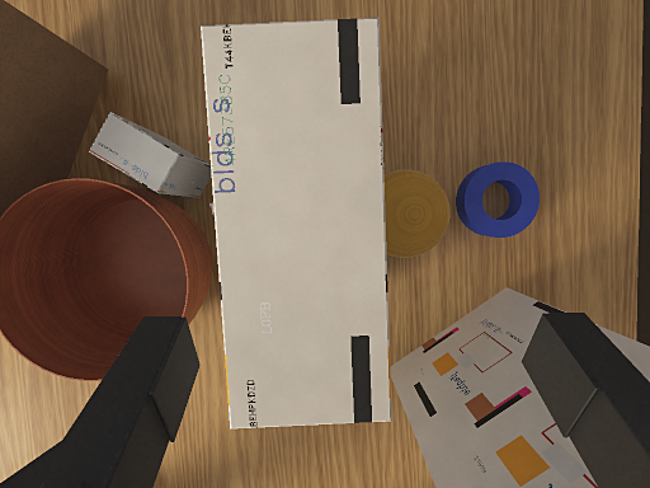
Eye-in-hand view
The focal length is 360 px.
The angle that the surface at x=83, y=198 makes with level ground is 83°.
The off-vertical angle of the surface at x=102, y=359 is 3°.
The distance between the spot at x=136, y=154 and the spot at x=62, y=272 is 5.5 in.
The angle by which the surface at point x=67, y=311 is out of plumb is 9°.
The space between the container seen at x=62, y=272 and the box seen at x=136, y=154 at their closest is 0.3 in.
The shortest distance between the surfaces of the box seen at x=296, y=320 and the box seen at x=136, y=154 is 2.0 in.
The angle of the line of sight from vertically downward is 5°.
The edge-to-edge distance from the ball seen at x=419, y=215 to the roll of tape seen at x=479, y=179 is 0.8 in.
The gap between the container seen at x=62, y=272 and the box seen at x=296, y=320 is 2.0 in.
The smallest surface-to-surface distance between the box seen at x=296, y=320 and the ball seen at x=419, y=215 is 0.3 in.
